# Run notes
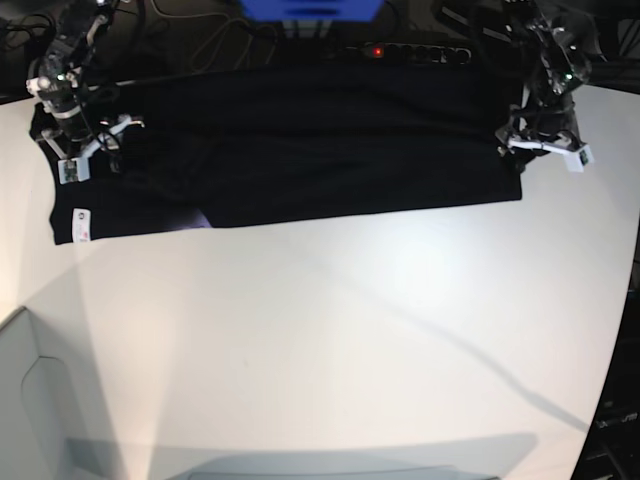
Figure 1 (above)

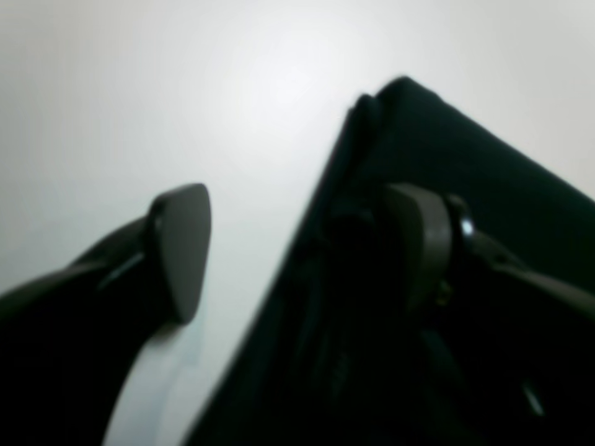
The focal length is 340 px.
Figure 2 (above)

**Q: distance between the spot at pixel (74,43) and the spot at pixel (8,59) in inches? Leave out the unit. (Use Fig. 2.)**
0.9

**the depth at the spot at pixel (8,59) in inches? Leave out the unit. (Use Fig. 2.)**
4.6

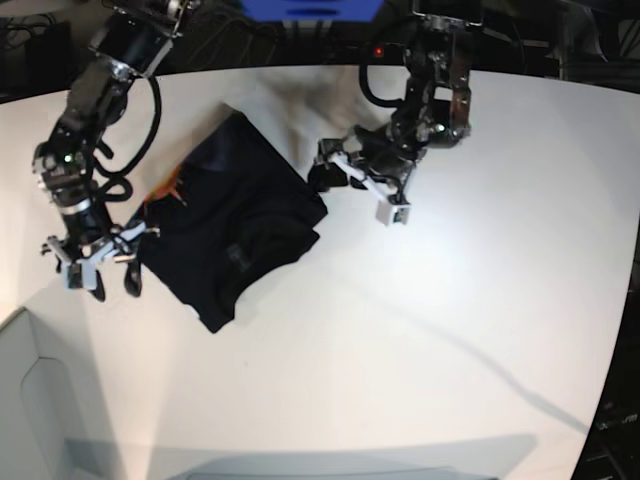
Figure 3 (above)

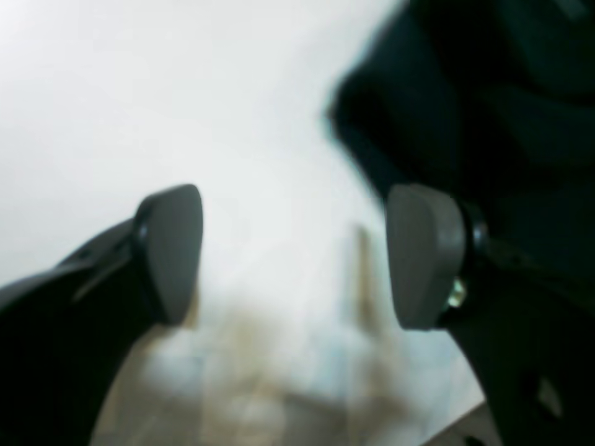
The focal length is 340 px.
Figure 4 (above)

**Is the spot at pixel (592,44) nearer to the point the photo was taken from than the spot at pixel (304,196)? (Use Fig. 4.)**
no

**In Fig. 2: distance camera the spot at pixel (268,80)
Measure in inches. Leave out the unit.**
5.5

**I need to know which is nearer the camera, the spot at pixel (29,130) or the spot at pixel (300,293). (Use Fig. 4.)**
spot at pixel (29,130)

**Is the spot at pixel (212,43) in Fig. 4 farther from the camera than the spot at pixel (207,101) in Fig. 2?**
no

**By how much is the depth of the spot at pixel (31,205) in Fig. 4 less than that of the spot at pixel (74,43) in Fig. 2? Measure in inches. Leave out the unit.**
1.3

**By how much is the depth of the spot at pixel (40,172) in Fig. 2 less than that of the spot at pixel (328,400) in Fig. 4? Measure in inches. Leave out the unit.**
1.2

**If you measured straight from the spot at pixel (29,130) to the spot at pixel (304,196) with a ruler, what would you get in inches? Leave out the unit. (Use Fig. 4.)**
3.4

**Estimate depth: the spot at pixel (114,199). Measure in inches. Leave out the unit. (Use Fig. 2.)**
4.8

